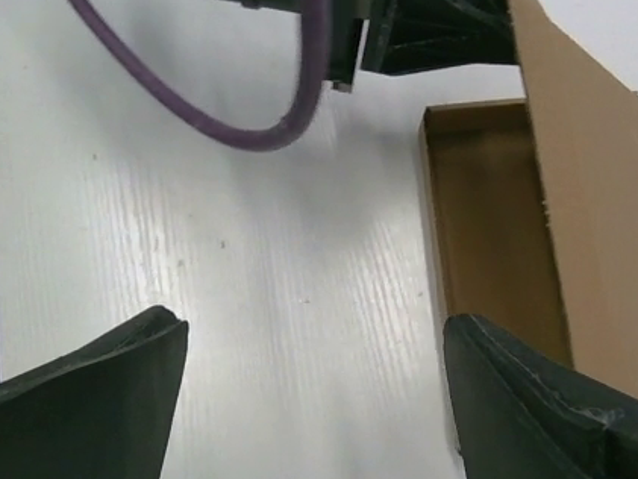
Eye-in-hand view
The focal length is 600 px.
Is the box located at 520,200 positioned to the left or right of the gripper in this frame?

Right.

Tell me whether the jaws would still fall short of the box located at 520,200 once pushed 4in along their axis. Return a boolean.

True

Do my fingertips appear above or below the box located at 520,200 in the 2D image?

Below.

